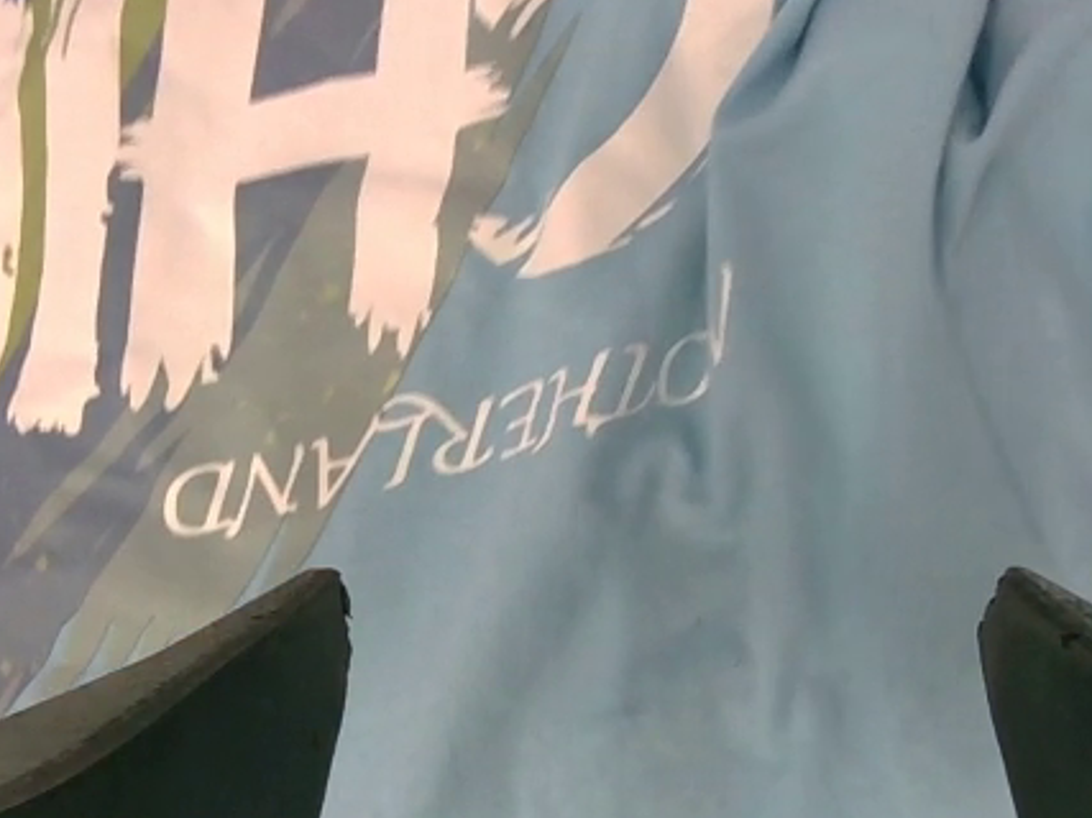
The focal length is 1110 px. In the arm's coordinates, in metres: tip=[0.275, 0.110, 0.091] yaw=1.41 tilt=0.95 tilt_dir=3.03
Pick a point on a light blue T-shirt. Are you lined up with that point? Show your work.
Light blue T-shirt: at (909, 282)
Going straight down, the gripper lands at: (691, 570)
Gap right in the picture: about 0.042 m
Gap up in the picture: about 0.057 m
Picture right, in the arm's axes = (cos(yaw), sin(yaw)) = (cos(1.41), sin(1.41)) = (0.160, 0.987)
Picture up, in the arm's axes = (-sin(yaw), cos(yaw)) = (-0.987, 0.160)
Move = gap right * picture right + gap up * picture up = 0.042 * (0.160, 0.987) + 0.057 * (-0.987, 0.160) = (-0.050, 0.051) m
Goal = tip + move = (0.275, 0.110) + (-0.050, 0.051) = (0.225, 0.161) m
Length of the move = sqrt((-0.050)^2 + 0.051^2) = 0.071 m
Lined up (within 0.02 m)? 0.071 >= 0.02, so no
